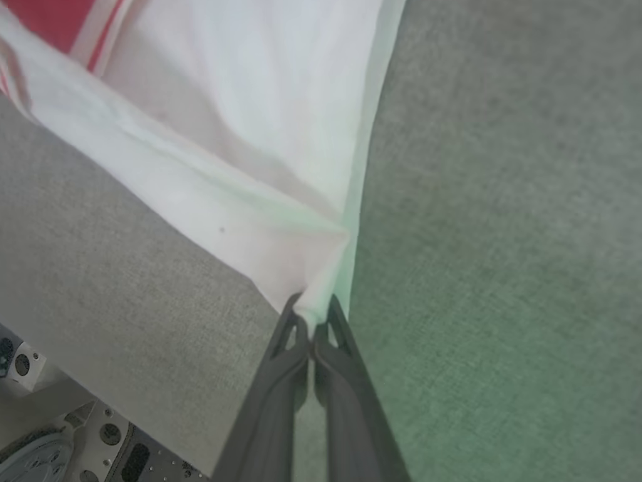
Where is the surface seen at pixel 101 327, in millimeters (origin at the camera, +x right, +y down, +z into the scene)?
(-88, 35, 135)

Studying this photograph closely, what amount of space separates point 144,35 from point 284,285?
0.311 feet

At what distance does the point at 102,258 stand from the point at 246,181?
0.069 m

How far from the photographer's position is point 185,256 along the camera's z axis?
12.5 cm

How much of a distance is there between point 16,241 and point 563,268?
0.662 feet

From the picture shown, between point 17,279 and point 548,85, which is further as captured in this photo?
point 17,279

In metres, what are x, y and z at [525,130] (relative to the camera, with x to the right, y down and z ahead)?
(0.059, -0.032, 0.104)

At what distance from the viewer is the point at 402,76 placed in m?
0.108

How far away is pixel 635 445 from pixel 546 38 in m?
0.126

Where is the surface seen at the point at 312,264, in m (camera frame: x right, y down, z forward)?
(-0.003, 0.008, 0.112)

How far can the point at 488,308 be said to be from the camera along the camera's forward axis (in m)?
0.111

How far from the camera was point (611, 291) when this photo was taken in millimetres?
105

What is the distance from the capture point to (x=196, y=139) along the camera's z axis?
0.114 meters

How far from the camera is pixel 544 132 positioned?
0.340 feet

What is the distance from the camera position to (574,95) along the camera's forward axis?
4.00 inches

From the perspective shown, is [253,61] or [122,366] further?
[122,366]

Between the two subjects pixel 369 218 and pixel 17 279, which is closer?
pixel 369 218

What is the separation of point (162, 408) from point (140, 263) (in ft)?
0.191

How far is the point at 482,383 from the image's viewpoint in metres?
0.113

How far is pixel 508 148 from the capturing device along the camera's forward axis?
0.105m

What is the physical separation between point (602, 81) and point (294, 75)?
88mm
